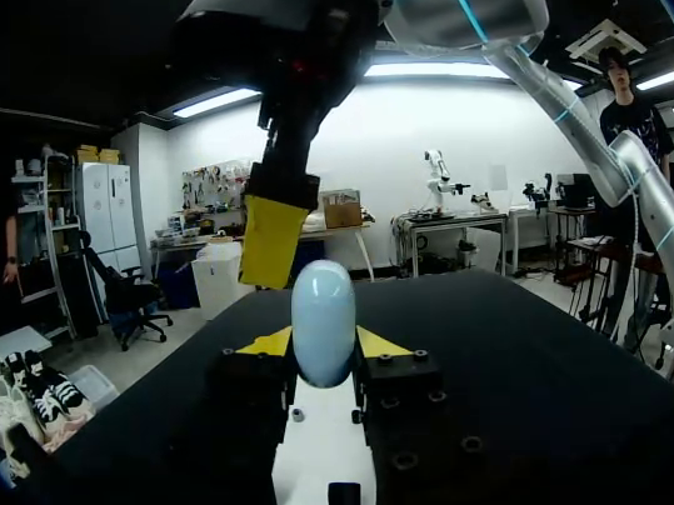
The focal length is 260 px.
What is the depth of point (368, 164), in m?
3.077
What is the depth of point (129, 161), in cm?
286.2
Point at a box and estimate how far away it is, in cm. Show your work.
Location: (342, 203)
Endpoints: (339, 190), (343, 227)
Apparent size = √((343 − 339)² + (227 − 190)²) = 37 px
True size ≈ 35.7 cm
Depth = focal length × true size ÷ apparent size = 260 × 35.7 ÷ 37 = 250.9 cm
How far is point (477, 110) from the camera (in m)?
2.827
